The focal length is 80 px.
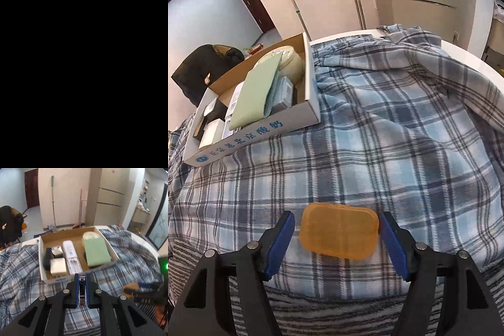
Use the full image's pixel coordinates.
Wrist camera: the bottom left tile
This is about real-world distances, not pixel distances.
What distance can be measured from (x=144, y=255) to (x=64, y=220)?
1621mm

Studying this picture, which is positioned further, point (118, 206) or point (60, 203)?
point (60, 203)

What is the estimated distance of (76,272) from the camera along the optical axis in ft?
0.75

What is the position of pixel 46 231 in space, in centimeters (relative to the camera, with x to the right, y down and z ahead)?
(-83.1, -46.5, 158.3)

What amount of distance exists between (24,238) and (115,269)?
1875 millimetres

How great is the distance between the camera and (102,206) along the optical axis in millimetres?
1129

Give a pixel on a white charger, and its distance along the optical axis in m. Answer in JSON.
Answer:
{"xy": [58, 267], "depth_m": 0.220}

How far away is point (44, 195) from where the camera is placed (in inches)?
41.36

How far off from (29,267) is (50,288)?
10.1 centimetres

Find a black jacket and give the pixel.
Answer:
(5, 225)

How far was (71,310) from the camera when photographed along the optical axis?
16.3 centimetres

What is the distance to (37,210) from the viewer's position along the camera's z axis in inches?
104.03

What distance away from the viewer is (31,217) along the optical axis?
2116 mm

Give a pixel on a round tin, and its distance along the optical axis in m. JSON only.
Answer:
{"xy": [91, 235], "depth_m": 0.288}

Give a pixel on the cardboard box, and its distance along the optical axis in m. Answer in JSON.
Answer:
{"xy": [42, 258], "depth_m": 0.228}

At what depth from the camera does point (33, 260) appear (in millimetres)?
239

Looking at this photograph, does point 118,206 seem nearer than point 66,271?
No

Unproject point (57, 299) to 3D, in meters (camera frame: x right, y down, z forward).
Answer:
(-0.025, 0.045, 0.062)

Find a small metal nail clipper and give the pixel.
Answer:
(82, 292)

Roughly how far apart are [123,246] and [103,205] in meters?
1.07

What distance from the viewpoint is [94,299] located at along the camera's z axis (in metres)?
0.07

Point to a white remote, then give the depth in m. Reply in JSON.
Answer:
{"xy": [71, 257], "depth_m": 0.255}

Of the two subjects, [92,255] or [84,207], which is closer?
[92,255]
